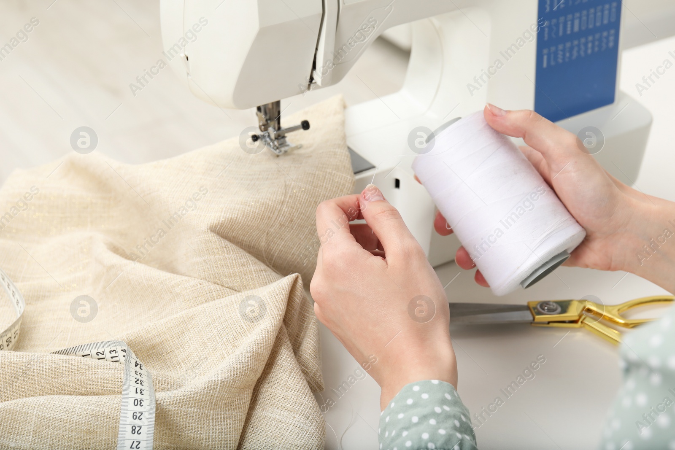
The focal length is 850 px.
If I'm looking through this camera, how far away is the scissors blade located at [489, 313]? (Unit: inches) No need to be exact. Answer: 21 in
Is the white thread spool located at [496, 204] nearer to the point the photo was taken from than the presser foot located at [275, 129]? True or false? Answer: true
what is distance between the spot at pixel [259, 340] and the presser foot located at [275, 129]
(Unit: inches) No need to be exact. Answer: 6 in
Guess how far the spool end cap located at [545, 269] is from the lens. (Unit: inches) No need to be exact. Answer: 19 in
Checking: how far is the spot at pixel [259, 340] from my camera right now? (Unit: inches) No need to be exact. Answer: 18 in
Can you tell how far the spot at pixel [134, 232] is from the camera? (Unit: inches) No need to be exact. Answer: 23 in
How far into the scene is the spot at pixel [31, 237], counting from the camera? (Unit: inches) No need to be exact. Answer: 23 in
